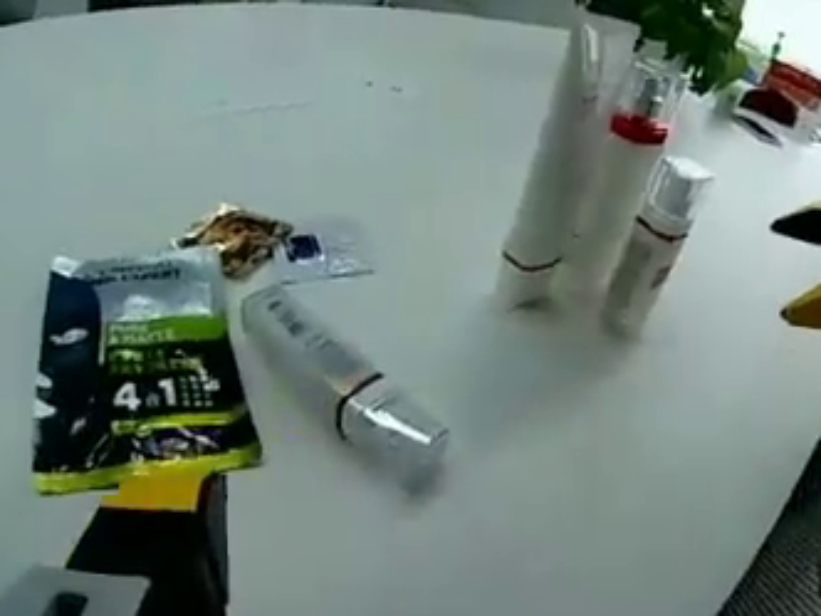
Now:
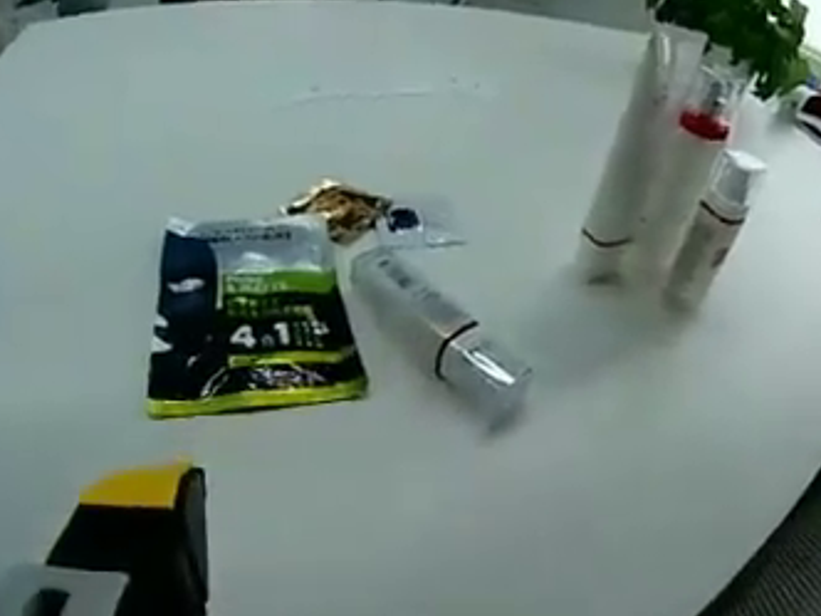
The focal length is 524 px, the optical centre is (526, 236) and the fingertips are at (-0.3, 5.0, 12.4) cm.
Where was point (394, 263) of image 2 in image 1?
[286, 305]
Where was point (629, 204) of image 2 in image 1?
[557, 219]
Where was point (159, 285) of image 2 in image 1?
[42, 338]
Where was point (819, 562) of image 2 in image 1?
[801, 578]
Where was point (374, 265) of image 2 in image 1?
[264, 308]
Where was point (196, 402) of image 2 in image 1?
[82, 475]
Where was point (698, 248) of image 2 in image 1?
[635, 269]
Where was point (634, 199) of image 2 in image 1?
[562, 213]
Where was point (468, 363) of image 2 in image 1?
[370, 423]
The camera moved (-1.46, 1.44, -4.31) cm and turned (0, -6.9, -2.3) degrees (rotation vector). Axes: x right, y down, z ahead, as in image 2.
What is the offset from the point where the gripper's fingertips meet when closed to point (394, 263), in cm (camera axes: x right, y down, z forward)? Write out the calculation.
Match in image 1: (286, 305)
Lens distortion: too large to triangulate
Depth: about 29.8 cm
Right of the camera: about -7.7 cm
Down from the camera: about 1.6 cm
Offset = (right, down, depth) - fingertips = (-7.7, 1.6, 29.8) - (-0.3, 5.0, 12.4) = (-7.4, -3.4, 17.4) cm
Would closing now pinch that exact spot? no
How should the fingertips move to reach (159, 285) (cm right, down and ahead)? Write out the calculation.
Match in image 1: (42, 338)
Lens distortion: too large to triangulate
Depth: about 25.5 cm
Right of the camera: about -21.9 cm
Down from the camera: about 2.9 cm
Offset = (right, down, depth) - fingertips = (-21.9, 2.9, 25.5) - (-0.3, 5.0, 12.4) = (-21.6, -2.1, 13.1) cm
Would closing now pinch that exact spot? no
